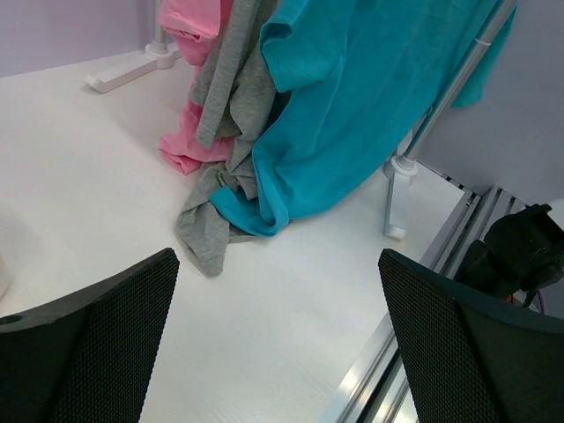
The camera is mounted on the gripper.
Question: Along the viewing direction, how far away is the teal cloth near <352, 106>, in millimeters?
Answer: Estimated at 441 mm.

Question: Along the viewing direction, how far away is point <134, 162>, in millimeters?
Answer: Estimated at 514 mm.

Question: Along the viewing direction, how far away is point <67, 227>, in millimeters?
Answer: Estimated at 417 mm.

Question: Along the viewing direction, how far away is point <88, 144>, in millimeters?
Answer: Estimated at 515 mm.

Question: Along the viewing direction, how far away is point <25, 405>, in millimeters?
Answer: Estimated at 65 mm.

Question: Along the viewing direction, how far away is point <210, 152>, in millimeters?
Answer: Estimated at 483 mm.

